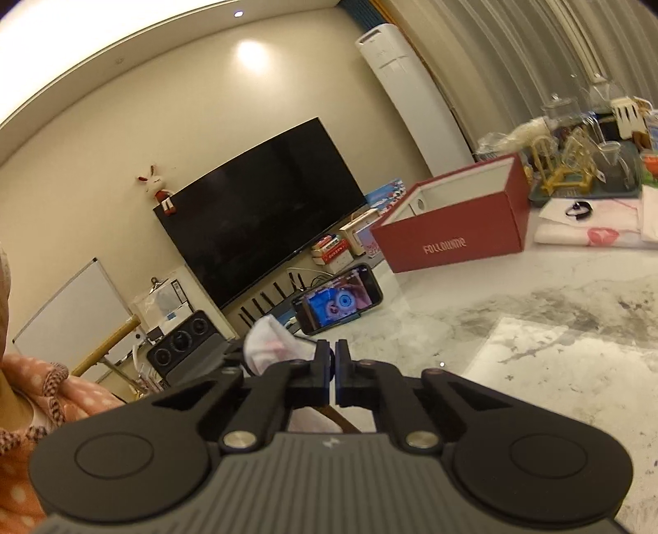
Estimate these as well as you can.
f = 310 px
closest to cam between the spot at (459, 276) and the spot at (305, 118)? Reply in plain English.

Should be the spot at (459, 276).

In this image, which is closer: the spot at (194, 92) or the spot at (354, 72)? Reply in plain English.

I'd say the spot at (194, 92).

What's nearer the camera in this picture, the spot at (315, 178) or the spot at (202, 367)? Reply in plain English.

Looks like the spot at (202, 367).

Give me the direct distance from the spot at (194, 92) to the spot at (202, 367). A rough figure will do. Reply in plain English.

Roughly 2.1 metres.

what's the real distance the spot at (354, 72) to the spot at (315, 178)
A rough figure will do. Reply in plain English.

It's about 1.1 metres.

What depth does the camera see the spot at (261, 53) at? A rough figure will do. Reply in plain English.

The camera is 1.8 metres from the spot at (261, 53).

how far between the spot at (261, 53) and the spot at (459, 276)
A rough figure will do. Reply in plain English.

Close to 2.3 metres.

